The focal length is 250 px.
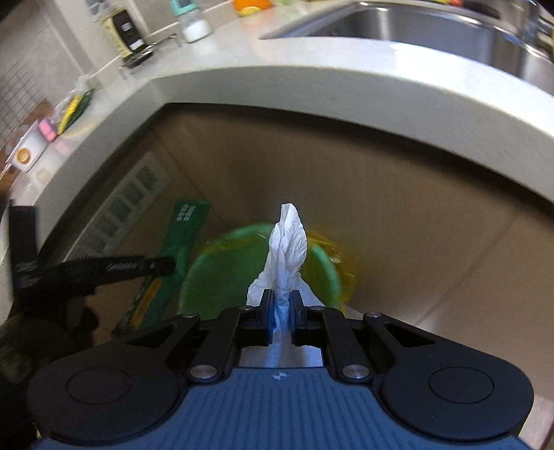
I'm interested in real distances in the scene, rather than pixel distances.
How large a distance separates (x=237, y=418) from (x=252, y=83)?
26.9 cm

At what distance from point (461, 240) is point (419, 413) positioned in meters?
0.27

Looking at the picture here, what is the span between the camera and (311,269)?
0.48 meters

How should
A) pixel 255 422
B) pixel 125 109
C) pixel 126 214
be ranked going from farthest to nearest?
pixel 126 214
pixel 125 109
pixel 255 422

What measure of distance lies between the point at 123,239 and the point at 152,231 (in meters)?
0.06

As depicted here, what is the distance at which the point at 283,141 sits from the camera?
1.008ft

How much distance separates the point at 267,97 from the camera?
0.24m

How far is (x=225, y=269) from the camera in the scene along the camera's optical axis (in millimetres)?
565

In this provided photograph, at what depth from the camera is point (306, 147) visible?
0.29 m

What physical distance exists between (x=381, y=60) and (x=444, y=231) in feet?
0.64

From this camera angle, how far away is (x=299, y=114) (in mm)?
252

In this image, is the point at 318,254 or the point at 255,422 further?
the point at 318,254

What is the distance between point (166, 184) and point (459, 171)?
469mm

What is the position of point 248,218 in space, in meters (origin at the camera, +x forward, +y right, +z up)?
(0.611, -0.075, 0.036)

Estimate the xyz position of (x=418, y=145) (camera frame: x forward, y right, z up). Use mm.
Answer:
(196, 122, 78)

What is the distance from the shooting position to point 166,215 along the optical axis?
48.5 cm

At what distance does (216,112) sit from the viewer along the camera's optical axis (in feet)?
1.10

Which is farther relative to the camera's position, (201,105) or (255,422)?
(201,105)

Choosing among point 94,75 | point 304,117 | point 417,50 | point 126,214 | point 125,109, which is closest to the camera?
point 417,50

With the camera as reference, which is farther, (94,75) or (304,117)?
(94,75)

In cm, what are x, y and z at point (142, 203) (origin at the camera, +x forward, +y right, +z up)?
(43.3, -25.7, 5.7)

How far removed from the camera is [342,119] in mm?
208

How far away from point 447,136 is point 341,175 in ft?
0.49
